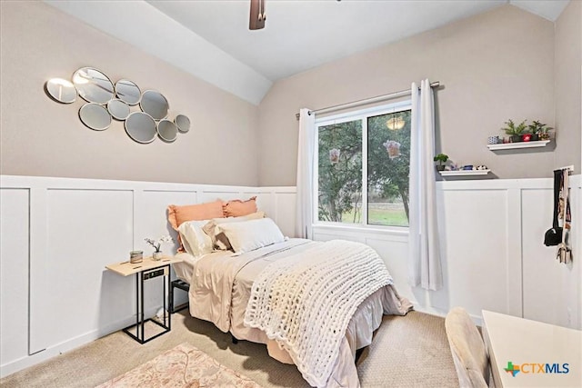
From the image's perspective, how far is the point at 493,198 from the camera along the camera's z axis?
2.26m

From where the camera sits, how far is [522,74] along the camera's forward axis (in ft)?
7.22

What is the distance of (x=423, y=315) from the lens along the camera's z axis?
253 cm

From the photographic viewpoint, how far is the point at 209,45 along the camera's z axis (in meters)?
2.88

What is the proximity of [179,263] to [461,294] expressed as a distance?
2690 millimetres

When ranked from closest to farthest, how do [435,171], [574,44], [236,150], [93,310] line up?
[574,44], [93,310], [435,171], [236,150]

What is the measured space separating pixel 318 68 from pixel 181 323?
3338mm

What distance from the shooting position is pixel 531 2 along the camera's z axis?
6.73ft

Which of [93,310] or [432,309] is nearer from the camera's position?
[93,310]

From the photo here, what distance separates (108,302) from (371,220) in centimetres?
279

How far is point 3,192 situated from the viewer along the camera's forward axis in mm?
1722

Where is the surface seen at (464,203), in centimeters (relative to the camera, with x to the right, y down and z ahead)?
(162, 9, 240)

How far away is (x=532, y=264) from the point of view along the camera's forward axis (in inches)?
83.6

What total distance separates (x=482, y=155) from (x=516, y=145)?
258 mm

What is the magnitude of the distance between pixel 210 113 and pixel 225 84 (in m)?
0.46

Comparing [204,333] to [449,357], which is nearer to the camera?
[449,357]

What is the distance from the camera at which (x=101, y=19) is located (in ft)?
7.17

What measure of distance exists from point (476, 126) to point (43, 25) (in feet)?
12.1

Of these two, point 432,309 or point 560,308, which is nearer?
point 560,308

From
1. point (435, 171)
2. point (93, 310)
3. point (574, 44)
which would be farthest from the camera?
point (435, 171)

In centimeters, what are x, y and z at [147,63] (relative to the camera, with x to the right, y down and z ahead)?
(-145, -133, 260)

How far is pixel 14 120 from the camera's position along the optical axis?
5.97ft

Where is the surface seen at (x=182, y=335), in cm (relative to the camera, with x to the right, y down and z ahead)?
(-94, 123, 223)
